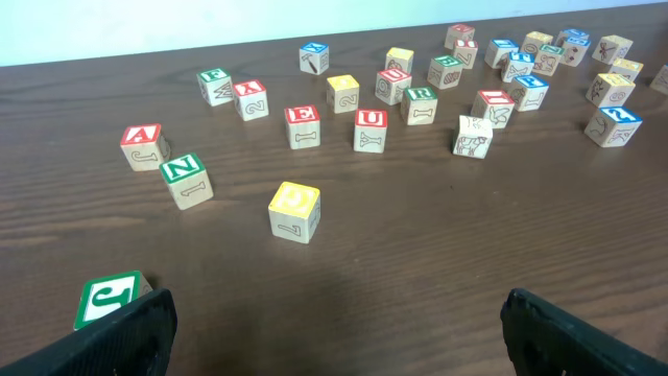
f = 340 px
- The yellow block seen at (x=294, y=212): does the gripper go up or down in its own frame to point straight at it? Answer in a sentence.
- You'd move down.
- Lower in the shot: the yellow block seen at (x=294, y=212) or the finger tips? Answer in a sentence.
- In the shot, the finger tips appear lower than the yellow block seen at (x=294, y=212).
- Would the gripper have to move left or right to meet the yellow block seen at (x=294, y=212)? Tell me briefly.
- Left for the yellow block seen at (x=294, y=212).
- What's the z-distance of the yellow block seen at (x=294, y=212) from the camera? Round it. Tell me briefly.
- Somewhere near 9 inches.
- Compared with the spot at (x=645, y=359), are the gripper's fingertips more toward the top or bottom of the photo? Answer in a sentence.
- The gripper's fingertips are closer to the top edge than the spot at (x=645, y=359).
